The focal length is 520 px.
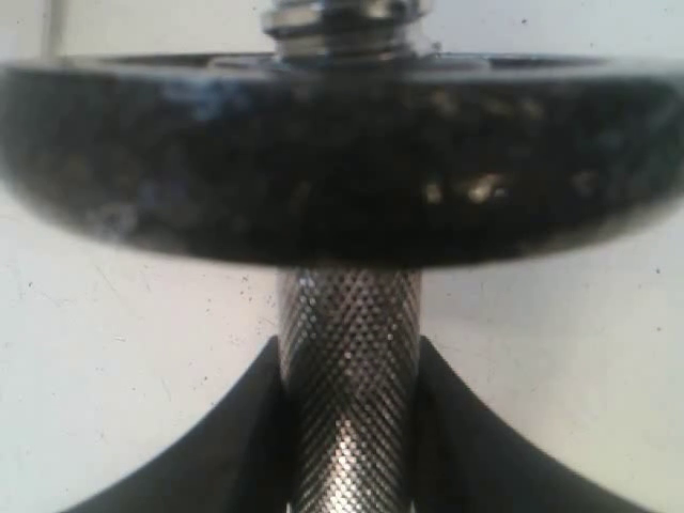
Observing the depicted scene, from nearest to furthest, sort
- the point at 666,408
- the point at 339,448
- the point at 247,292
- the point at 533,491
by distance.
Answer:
the point at 533,491, the point at 339,448, the point at 666,408, the point at 247,292

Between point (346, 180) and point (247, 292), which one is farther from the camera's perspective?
point (247, 292)

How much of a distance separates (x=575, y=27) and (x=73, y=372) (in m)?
0.21

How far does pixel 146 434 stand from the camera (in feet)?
0.64

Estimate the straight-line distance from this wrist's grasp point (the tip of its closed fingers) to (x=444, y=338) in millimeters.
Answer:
58

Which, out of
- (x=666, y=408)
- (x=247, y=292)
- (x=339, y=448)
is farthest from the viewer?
(x=247, y=292)

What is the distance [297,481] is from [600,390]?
10.7cm

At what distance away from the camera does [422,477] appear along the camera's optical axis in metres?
0.09

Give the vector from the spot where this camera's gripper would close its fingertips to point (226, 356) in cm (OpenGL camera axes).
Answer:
(-4.2, -1.2, -6.8)

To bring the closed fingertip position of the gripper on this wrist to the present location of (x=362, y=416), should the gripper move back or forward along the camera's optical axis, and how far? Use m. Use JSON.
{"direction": "back", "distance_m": 0.032}

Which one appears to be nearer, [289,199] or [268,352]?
[289,199]

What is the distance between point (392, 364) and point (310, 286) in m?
0.02

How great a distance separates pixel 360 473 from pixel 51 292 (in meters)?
0.16

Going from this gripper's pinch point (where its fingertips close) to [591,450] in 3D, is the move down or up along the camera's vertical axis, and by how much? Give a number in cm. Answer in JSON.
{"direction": "down", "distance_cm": 3.3}

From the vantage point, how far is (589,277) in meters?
0.16

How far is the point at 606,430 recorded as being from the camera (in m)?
0.16

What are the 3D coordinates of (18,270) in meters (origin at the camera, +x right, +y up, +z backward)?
(-0.125, -0.015, -0.207)

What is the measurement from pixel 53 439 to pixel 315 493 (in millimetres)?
161

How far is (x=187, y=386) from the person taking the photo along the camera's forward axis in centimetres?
19.1

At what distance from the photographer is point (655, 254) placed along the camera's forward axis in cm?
15.3

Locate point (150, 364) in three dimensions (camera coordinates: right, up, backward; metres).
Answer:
(-0.070, -0.049, -0.195)

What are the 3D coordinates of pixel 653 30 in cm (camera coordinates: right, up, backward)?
(9.0, 5.8, -15.2)

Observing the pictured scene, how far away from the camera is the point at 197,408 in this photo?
0.624ft

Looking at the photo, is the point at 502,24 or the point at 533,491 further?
the point at 502,24

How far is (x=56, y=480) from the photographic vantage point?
8.07 inches

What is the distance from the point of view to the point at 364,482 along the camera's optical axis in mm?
88
